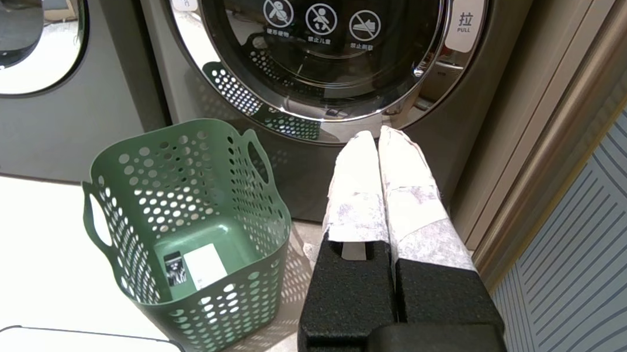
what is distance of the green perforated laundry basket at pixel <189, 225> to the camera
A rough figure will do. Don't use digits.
ninety-five centimetres
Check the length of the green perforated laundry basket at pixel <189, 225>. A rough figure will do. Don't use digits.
forty-five centimetres
